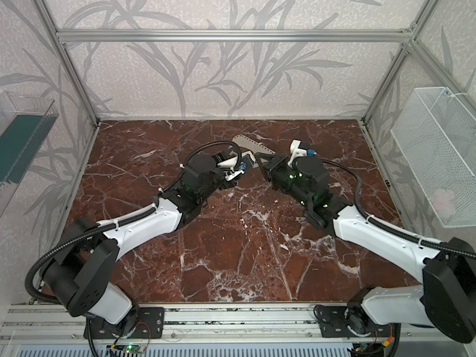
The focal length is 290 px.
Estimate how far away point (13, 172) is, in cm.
61.6
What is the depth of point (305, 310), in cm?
79.2
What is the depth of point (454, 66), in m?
0.835
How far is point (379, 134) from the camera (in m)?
1.215
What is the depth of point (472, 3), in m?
0.773
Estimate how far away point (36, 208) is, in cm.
89.8
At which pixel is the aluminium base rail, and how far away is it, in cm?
(200, 334), 74.5 cm
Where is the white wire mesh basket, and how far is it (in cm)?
(475, 186), 61.6 cm
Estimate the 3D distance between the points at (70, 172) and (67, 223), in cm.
23.3
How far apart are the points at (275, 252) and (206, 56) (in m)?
0.712
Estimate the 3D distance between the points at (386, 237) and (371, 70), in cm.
80.6
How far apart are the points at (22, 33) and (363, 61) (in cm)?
114.4
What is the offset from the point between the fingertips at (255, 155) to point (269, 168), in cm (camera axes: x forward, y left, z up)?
-10.3, -1.9, -2.9
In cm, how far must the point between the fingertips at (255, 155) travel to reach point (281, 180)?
12.6
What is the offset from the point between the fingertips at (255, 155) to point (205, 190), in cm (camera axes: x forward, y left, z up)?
-11.7, 13.7, -8.0
